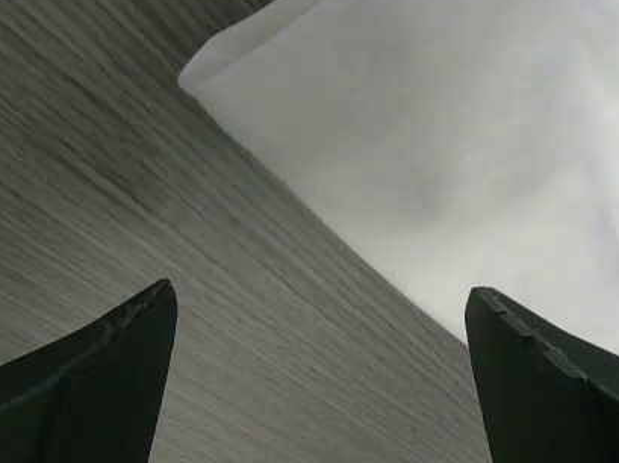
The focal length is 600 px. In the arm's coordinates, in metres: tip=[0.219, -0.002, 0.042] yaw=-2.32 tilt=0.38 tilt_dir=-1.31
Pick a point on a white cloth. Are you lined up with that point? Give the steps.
White cloth: at (551, 100)
Where the gripper would land: (303, 228)
Gap right in the picture ~ 0.072 m
Gap up in the picture ~ 0.036 m
Picture right, in the arm's axes = (cos(yaw), sin(yaw)) = (cos(-2.32), sin(-2.32)) = (-0.681, -0.732)
Picture up, in the arm's axes = (-sin(yaw), cos(yaw)) = (0.732, -0.681)
Move = gap right * picture right + gap up * picture up = 0.072 * (-0.681, -0.732) + 0.036 * (0.732, -0.681) = (-0.023, -0.077) m
Target = tip + move = (0.219, -0.002) + (-0.023, -0.077) = (0.196, -0.079) m
Length of the move = sqrt((-0.023)**2 + (-0.077)**2) = 0.080 m
Lined up (within 0.02 m)? 0.080 >= 0.02, so no
